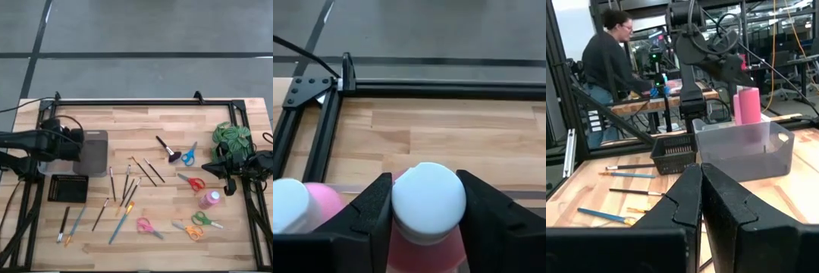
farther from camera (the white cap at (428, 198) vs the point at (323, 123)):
the point at (323, 123)
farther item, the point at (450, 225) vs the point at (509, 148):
the point at (509, 148)
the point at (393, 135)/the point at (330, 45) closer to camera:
the point at (393, 135)
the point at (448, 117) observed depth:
0.352 m
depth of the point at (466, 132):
0.338 m
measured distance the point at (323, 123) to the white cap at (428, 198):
0.265 m
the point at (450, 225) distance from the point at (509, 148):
0.270 m
